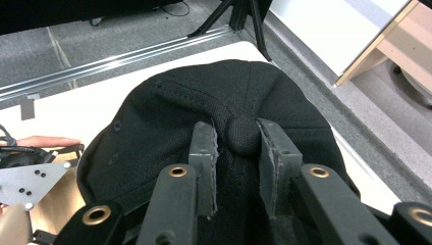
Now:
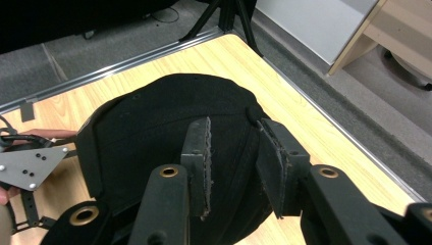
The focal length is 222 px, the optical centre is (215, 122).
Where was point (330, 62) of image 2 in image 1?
[339, 73]
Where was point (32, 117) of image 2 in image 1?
[32, 116]
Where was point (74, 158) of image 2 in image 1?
[75, 168]
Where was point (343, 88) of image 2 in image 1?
[349, 100]
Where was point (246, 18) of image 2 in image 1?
[258, 19]
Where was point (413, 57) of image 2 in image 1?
[424, 77]
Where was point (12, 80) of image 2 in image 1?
[13, 61]
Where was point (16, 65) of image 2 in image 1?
[19, 47]
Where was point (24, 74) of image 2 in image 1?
[27, 56]
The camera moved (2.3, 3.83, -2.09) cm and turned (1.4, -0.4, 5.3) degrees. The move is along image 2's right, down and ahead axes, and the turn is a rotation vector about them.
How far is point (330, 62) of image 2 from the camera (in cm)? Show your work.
Match in image 1: (339, 73)
Lens distortion: small
With the camera's turn undone = (339, 73) rotated by (-1.4, 0.4, -5.3) degrees = (336, 67)
Shift in x = 336 - 330 = 6 px, too small to triangulate
Depth ≈ 144.7 cm
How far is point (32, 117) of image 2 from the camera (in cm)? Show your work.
Match in image 1: (32, 116)
Lens distortion: small
With the camera's turn undone = (32, 116) rotated by (-1.4, 0.4, -5.3) degrees = (35, 138)
Shift in y = 138 - 117 = 21 px
Pixels from centre = 138 - 122 = 16 px
Depth = (focal length * move down - pixels from centre * move ahead) / shift = (222 * 3.83 - 16 * (-2.09)) / 21 = (850.26 - (-33.44)) / 21 = 883.7 / 21 = 42.1 cm
